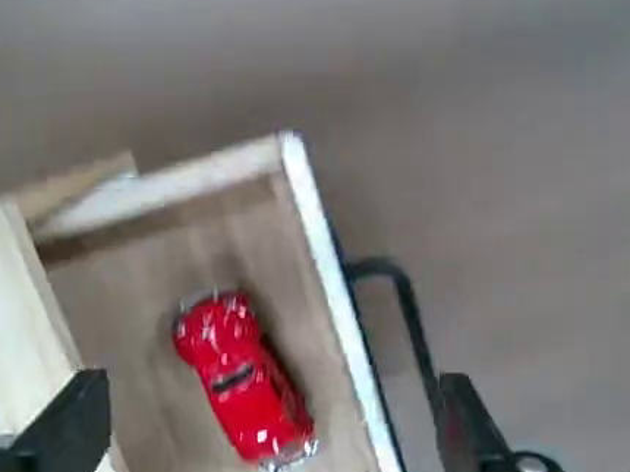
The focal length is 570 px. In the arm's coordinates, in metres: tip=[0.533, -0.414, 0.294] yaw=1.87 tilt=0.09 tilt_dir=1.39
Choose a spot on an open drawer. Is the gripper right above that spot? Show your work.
Open drawer: at (320, 276)
Where the gripper would land: (272, 200)
Error right in the image: about 0.024 m
Error up in the image: about -0.014 m
Image right, in the arm's axes = (cos(yaw), sin(yaw)) = (cos(1.87), sin(1.87)) = (-0.295, 0.956)
Image up, in the arm's axes = (-sin(yaw), cos(yaw)) = (-0.956, -0.295)
Move = error right * image right + error up * image up = 0.024 * (-0.295, 0.956) + (-0.014) * (-0.956, -0.295) = (0.006, 0.027) m
New position = tip + move = (0.533, -0.414) + (0.006, 0.027) = (0.539, -0.387) m
Length of the move = sqrt(0.006^2 + 0.027^2) = 0.028 m
Lined up (within 0.02 m)? 0.028 >= 0.02, so no
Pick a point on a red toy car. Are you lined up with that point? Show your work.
Red toy car: at (242, 380)
Where the gripper would land: (272, 200)
Error right in the image: about -0.019 m
Error up in the image: about -0.079 m
Image right, in the arm's axes = (cos(yaw), sin(yaw)) = (cos(1.87), sin(1.87)) = (-0.295, 0.956)
Image up, in the arm's axes = (-sin(yaw), cos(yaw)) = (-0.956, -0.295)
Move = error right * image right + error up * image up = -0.019 * (-0.295, 0.956) + (-0.079) * (-0.956, -0.295) = (0.081, 0.005) m
New position = tip + move = (0.533, -0.414) + (0.081, 0.005) = (0.614, -0.409) m
Length of the move = sqrt(0.081^2 + 0.005^2) = 0.081 m
Lined up (within 0.02 m)? 0.081 >= 0.02, so no
